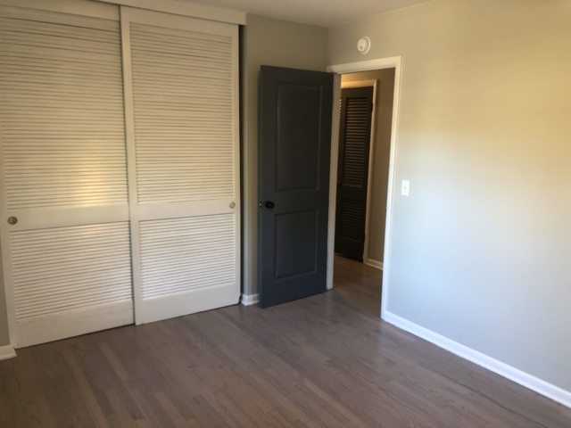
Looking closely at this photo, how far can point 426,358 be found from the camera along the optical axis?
9.71 feet

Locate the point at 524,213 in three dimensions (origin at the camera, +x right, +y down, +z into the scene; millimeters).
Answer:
(1446, -3, 2561)

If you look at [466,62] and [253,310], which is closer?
[466,62]

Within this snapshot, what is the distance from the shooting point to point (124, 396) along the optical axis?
97.0 inches

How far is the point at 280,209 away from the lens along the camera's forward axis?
3688mm

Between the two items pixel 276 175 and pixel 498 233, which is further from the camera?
pixel 276 175

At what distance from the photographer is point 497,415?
2363 millimetres

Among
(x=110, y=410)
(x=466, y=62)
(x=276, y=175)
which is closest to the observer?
(x=110, y=410)

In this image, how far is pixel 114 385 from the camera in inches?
101

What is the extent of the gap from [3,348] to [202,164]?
6.15 feet

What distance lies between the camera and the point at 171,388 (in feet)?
8.38

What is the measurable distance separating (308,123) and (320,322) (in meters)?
1.70

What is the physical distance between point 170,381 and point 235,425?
600 millimetres

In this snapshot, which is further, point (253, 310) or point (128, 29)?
point (253, 310)

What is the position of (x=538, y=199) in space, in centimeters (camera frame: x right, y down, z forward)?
(149, -9, 249)

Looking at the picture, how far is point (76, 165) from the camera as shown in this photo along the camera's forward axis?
295 cm

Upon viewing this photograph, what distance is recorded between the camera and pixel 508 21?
2543 mm

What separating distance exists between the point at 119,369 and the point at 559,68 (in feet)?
10.5

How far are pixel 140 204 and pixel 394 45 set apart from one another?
7.51 ft

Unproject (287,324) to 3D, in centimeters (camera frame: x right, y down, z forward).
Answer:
(2, 90, 344)

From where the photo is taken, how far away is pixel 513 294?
8.73 ft

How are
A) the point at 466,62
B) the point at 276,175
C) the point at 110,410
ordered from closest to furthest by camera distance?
the point at 110,410 → the point at 466,62 → the point at 276,175

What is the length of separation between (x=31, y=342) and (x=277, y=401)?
5.97 ft
